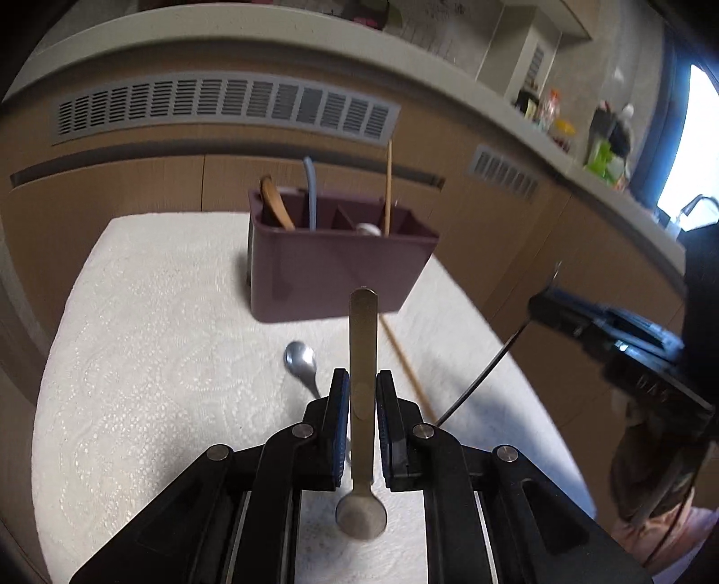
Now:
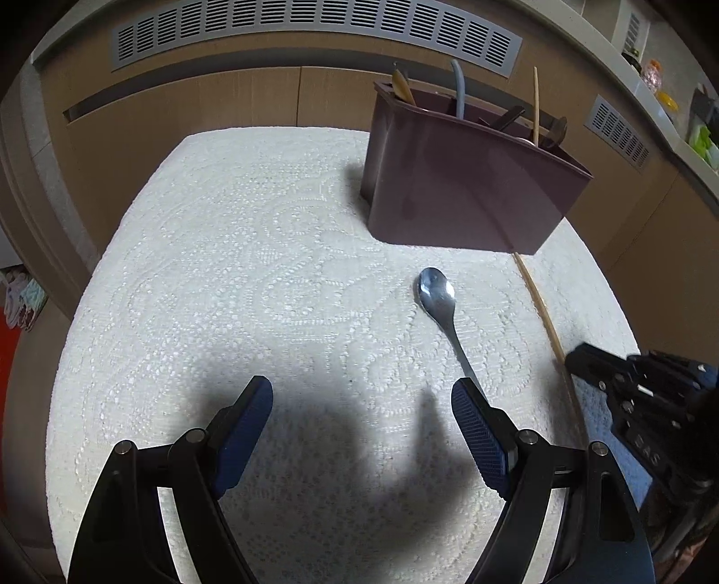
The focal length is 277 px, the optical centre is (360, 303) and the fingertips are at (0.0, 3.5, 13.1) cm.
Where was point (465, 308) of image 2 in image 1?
[326, 367]
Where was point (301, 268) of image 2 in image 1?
[202, 350]
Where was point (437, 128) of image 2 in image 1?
[287, 241]
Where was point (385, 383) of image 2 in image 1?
[265, 428]
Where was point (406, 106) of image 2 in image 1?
[263, 228]
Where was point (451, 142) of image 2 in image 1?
[300, 248]
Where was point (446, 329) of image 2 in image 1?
[309, 386]
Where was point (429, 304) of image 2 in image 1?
[294, 370]
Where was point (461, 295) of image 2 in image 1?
[323, 358]
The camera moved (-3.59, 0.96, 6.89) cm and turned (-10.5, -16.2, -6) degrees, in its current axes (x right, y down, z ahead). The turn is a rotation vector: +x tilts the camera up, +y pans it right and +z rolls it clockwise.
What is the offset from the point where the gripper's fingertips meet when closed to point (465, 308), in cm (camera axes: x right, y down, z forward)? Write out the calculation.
Match in image 1: (326, 367)
Lens distortion: too large to triangulate
Depth by eye ~ 17.9 cm
Right of the camera ~ 7.2 cm
Down from the camera ~ 0.3 cm
From the fingertips = (right, down, depth) - fingertips = (7.2, 0.3, 17.9) - (0.0, 3.5, 13.1) = (7.2, -3.2, 4.8) cm
Between the fingers? no
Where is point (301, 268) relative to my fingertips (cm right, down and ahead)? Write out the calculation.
Match in image 1: (202, 350)
Lens distortion: too large to triangulate
Depth by eye ~ 17.5 cm
Right of the camera = (x - centre x) * depth / focal length = (301 - 360) * 17.5 / 277 = -3.7 cm
Down from the camera = (y - centre y) * depth / focal length = (268 - 303) * 17.5 / 277 = -2.2 cm
From the fingertips = (right, down, depth) - fingertips = (-3.7, -2.2, 17.5) - (0.0, 3.5, 13.1) = (-3.7, -5.7, 4.4) cm
Between the fingers? no
